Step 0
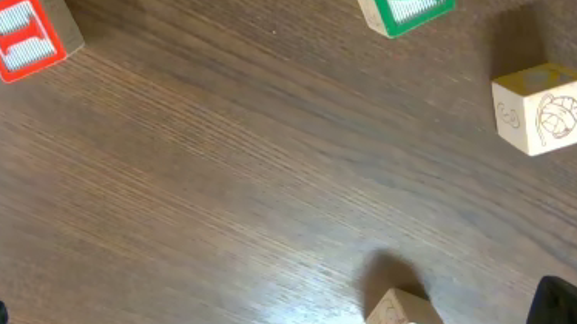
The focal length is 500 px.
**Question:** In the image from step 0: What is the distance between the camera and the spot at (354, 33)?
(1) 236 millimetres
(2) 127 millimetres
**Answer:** (1)

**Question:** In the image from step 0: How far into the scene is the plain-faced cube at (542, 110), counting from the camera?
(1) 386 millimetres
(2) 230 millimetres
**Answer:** (2)

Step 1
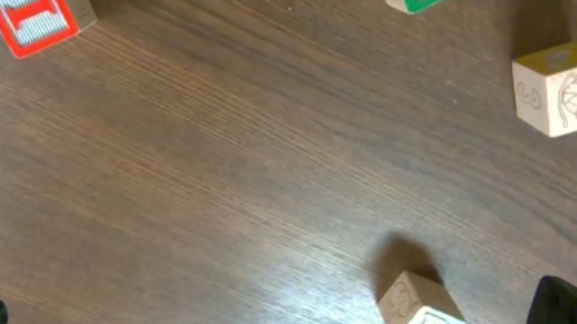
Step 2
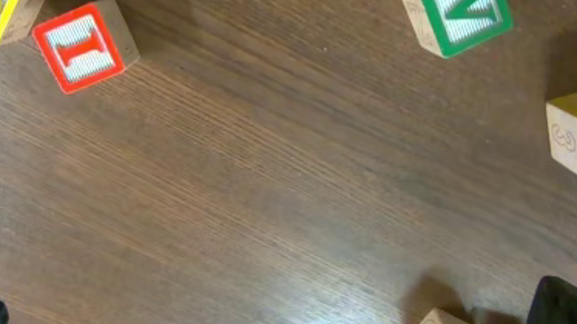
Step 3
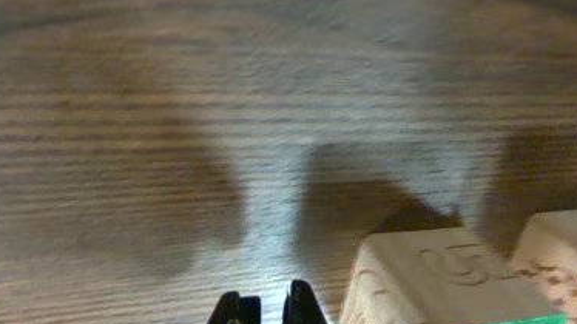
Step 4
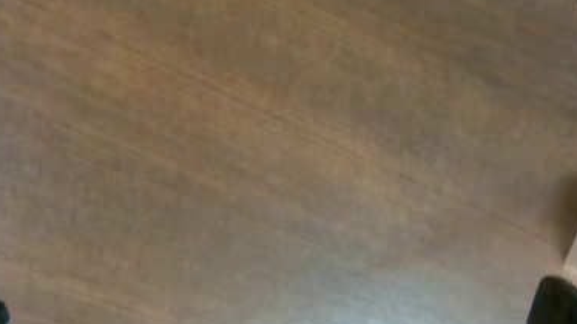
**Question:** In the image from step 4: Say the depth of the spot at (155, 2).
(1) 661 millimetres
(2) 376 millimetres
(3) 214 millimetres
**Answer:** (3)

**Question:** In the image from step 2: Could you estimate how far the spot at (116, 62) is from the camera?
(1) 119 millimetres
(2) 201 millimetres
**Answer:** (2)

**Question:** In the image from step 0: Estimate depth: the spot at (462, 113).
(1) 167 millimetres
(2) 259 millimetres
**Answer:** (2)

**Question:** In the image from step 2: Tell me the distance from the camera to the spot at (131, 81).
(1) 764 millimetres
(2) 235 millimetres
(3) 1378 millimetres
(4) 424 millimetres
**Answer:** (2)

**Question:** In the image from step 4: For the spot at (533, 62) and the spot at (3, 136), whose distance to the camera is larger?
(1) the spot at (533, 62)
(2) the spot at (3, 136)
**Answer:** (1)

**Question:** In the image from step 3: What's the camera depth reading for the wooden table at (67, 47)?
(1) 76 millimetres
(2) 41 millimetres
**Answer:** (1)

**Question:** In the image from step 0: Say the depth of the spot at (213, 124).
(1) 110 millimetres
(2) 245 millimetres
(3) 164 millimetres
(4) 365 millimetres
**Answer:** (2)

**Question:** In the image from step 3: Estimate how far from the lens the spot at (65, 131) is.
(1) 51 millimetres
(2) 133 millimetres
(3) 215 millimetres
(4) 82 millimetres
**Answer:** (4)

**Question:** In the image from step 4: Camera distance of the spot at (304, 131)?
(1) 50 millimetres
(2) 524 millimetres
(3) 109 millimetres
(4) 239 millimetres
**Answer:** (4)

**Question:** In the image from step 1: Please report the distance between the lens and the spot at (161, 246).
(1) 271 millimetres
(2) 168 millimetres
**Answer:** (1)

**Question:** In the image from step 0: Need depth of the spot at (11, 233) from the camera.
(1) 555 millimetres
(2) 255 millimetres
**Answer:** (2)

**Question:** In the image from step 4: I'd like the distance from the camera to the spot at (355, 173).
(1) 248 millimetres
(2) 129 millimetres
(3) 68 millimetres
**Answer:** (1)

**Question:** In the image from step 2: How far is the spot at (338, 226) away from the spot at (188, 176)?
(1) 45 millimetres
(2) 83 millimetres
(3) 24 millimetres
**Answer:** (2)

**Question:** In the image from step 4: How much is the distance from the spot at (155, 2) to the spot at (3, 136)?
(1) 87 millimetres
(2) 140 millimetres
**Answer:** (1)

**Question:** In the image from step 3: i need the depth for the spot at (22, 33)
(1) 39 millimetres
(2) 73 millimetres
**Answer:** (2)

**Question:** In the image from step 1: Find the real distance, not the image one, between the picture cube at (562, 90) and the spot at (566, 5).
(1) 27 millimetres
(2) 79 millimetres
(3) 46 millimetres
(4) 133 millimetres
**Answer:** (3)

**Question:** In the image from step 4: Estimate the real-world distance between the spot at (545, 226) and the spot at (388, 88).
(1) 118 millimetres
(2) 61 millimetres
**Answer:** (1)

